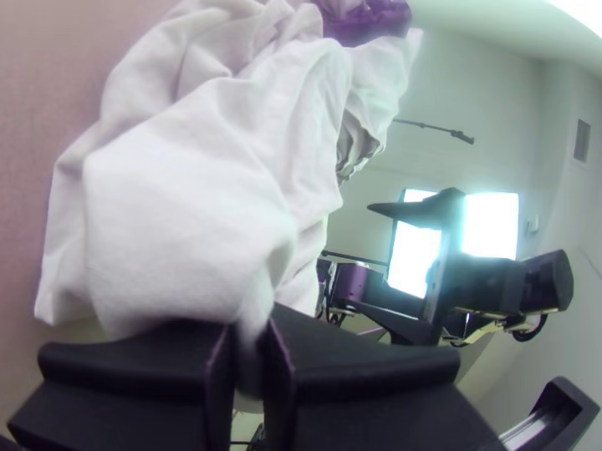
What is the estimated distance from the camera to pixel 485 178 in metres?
1.638

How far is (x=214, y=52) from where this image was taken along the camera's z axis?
125mm

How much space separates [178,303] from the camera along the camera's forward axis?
0.223ft

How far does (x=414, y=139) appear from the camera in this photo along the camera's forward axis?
1678mm

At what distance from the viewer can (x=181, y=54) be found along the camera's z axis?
0.108 m

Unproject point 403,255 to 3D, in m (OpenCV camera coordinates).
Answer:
(0.448, 0.124, 1.195)

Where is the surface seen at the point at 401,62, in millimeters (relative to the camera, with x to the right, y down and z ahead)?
(141, -210, 319)

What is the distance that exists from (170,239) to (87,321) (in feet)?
0.244

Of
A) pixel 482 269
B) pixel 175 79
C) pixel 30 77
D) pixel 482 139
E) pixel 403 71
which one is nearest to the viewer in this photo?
pixel 30 77

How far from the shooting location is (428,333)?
225 mm

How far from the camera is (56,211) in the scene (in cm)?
7.5

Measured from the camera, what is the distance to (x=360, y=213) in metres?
1.907

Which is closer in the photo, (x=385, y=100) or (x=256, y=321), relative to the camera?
(x=256, y=321)

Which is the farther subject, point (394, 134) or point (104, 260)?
point (394, 134)

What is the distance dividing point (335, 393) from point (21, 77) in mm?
121

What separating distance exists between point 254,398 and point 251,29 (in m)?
0.183

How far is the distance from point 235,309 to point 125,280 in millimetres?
31

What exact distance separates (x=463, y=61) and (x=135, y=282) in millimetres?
2053

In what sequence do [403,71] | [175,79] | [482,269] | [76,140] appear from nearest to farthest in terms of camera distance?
[76,140]
[175,79]
[482,269]
[403,71]

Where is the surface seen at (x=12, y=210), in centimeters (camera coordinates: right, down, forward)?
(-9.3, -0.6, 5.9)

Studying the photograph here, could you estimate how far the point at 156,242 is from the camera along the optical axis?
0.070 m

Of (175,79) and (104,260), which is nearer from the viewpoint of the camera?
(104,260)

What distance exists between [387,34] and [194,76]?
294 millimetres
